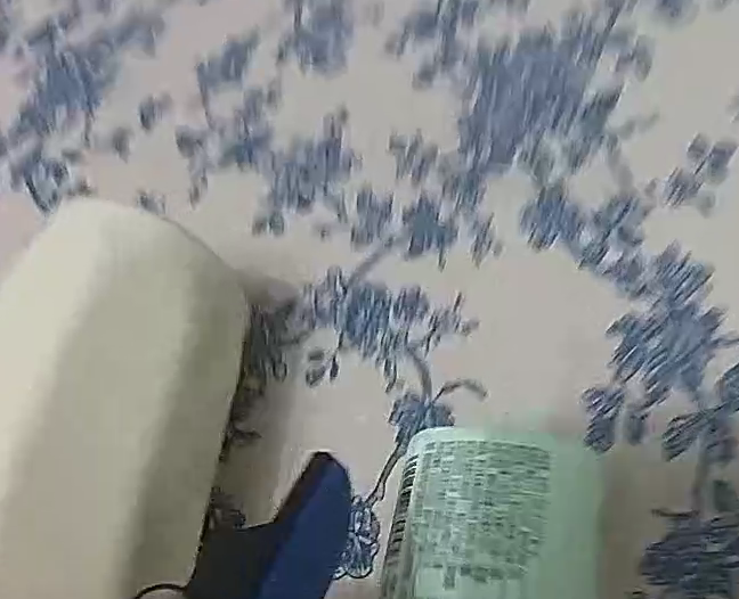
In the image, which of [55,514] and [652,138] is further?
[652,138]

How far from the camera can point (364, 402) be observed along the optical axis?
7.97 inches

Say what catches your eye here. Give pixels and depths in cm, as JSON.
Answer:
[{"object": "pale green cup", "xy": [489, 559], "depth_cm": 12.6}]

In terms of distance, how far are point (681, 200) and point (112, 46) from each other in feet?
0.94

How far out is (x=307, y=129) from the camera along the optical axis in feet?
0.87

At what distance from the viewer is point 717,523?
0.527 feet

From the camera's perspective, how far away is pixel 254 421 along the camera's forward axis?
20.8 centimetres

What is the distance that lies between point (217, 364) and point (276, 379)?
3.6 centimetres

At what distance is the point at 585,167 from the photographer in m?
0.23

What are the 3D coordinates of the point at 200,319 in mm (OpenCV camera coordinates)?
(-43, 5, 172)

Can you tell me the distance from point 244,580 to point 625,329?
0.475 ft

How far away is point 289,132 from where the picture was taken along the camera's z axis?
267 millimetres

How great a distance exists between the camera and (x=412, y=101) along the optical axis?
0.858 feet

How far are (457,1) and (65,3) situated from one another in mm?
248

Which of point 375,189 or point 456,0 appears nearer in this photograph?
point 375,189

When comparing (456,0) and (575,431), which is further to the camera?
(456,0)

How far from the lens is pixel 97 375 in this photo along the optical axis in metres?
0.15

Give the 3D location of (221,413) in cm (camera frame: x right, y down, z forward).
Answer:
(-4.0, 3.0, 18.2)
